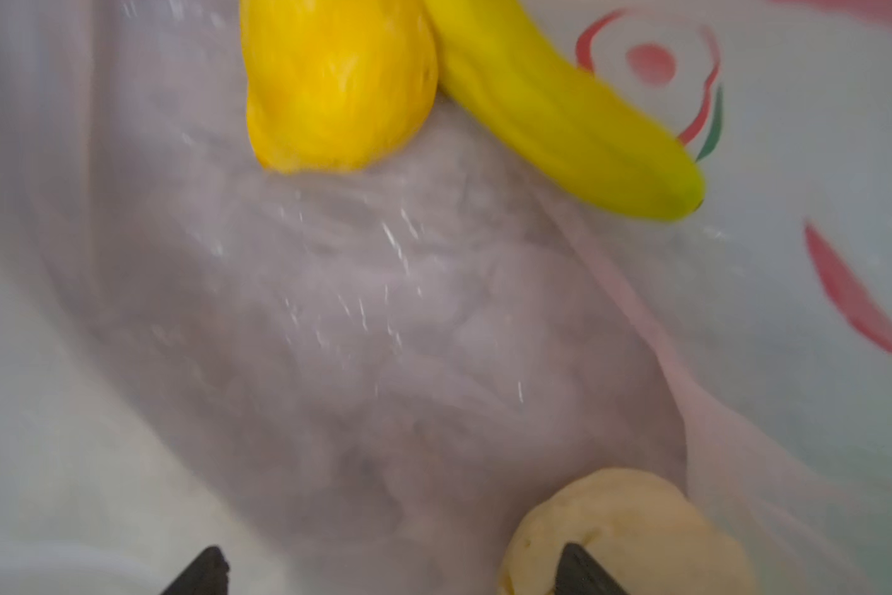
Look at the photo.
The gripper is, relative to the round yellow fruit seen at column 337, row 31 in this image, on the right.
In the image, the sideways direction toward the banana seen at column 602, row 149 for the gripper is right.
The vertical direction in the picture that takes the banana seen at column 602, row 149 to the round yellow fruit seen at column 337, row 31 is up.
